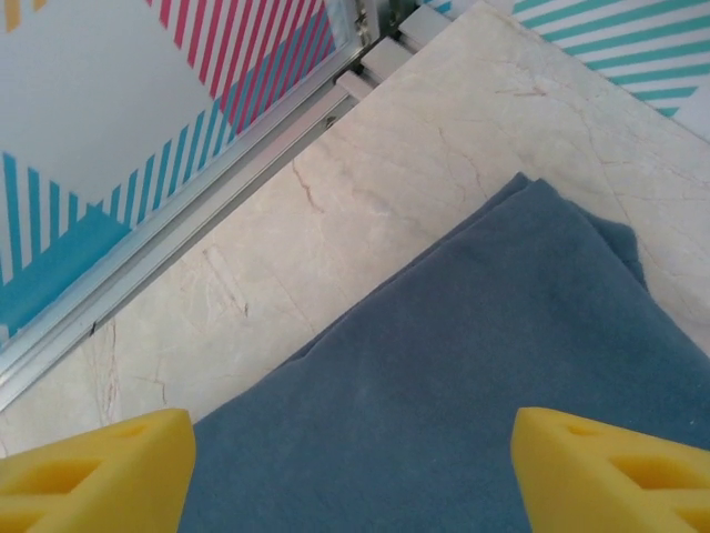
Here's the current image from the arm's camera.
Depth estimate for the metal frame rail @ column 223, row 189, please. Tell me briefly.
9.3 in from the camera.
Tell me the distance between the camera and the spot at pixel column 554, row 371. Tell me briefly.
That's 6.3 in.
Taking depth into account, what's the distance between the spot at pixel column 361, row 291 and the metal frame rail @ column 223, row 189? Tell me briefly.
Roughly 4.1 in.
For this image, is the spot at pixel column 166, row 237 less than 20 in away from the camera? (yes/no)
yes
